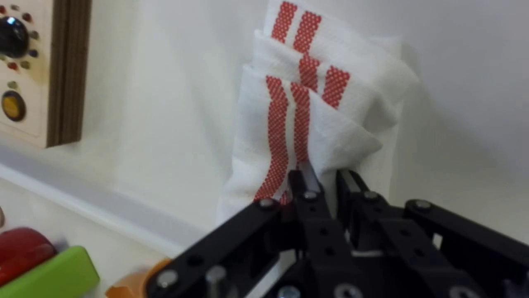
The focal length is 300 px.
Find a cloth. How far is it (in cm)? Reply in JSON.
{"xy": [325, 83], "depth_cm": 14.3}
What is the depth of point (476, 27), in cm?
15.3
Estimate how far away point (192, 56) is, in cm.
20.4
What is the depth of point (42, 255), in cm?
27.4
